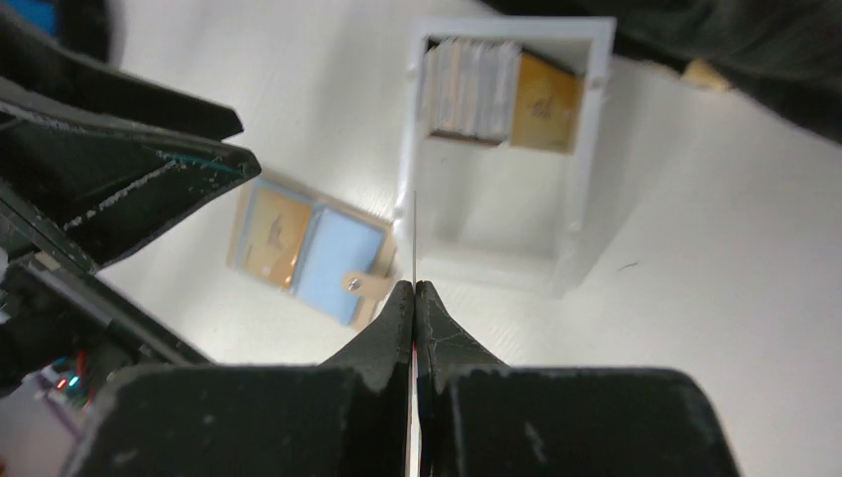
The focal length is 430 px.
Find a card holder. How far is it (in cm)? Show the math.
Pixel: (311, 245)
Edges: (291, 294), (334, 199)
Apparent size = √((334 − 291)² + (294 − 199)²) = 104 px
True size ≈ 10.0 cm
Distance = focal length × true size / apparent size = 430 × 10.0 / 104 = 41.3 cm
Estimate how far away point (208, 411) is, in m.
0.032
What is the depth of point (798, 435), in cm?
31.7
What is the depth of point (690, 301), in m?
0.320
